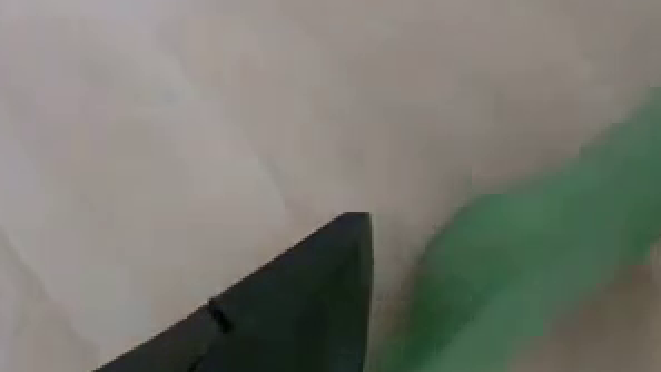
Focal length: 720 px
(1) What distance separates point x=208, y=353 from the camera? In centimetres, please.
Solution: 7.0
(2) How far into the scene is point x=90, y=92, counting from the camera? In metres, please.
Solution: 0.139
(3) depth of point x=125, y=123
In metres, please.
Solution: 0.137
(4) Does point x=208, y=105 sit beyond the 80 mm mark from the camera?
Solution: yes
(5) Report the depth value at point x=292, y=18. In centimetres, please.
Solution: 13.0
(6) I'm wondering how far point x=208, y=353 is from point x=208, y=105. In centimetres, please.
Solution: 7.0
